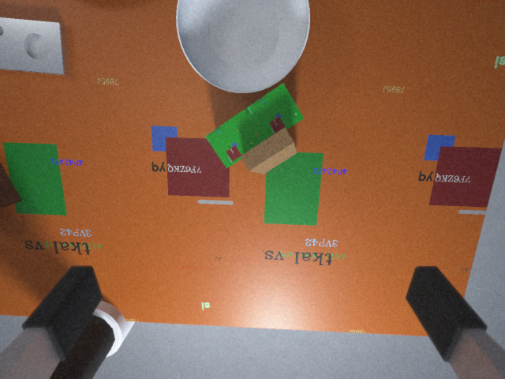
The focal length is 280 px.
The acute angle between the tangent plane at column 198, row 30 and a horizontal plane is 35°.
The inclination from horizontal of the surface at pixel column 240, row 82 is 40°.
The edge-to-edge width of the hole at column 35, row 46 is 0.027 m.
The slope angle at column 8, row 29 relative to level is 0°.
